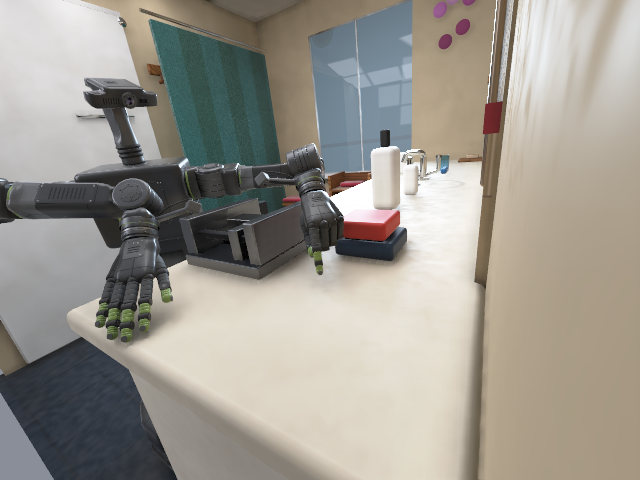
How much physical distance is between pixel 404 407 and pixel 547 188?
25.9cm

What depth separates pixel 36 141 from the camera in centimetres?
167.4

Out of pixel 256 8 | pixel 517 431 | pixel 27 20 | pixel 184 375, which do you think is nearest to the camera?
pixel 517 431

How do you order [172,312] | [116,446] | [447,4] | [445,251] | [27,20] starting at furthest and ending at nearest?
[447,4]
[27,20]
[116,446]
[445,251]
[172,312]

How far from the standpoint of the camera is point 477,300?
412 mm

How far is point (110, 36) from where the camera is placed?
6.386ft

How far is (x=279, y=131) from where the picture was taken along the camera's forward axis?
11.433 ft

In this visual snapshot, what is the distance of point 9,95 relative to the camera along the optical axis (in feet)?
5.134

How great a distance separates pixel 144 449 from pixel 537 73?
1660 mm

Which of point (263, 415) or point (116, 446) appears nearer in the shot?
point (263, 415)

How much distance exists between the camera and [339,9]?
264.6cm

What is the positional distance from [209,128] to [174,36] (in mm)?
675

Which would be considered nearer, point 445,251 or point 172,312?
point 172,312

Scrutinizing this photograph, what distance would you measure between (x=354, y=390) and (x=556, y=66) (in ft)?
0.977

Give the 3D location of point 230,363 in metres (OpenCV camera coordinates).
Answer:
(-0.115, 0.158, 0.341)

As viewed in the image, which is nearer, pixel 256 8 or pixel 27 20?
pixel 27 20

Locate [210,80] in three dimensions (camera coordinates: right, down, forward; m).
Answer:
(-0.968, -1.410, 2.352)

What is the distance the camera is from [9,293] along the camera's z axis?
1.631 m

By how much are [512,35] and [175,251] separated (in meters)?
1.058

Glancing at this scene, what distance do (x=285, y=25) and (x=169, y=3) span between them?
118.4 cm

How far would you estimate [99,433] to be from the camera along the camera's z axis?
124.3 cm

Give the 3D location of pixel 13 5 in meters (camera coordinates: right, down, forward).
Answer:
(-1.784, -1.365, 1.549)

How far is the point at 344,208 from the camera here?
3.560 feet
